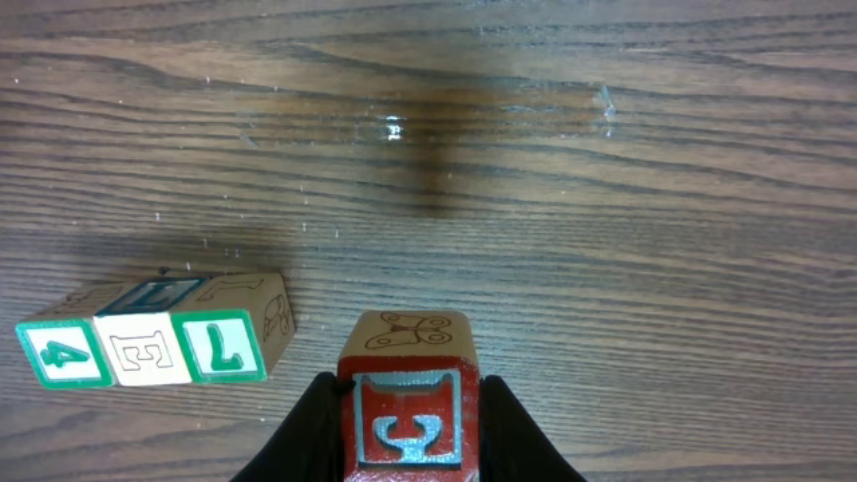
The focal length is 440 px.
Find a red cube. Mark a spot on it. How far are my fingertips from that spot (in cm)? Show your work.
Where the fingertips would meet: pixel (423, 398), depth ≈ 9.5 cm
Red cube: pixel (405, 403), depth ≈ 8.4 cm
Ahead = object depth - fingertip depth = 8.4 - 9.5 = -1.1 cm
Right of the fingertips ≈ -0.4 cm
Down from the fingertips ≈ -0.3 cm
Distance = sqrt(ahead^2 + right^2 + down^2) = sqrt((-1.1)^2 + (-0.4)^2 + (-0.3)^2) = 1.2 cm
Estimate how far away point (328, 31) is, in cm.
14.4
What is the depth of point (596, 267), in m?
0.165
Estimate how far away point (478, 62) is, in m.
0.144
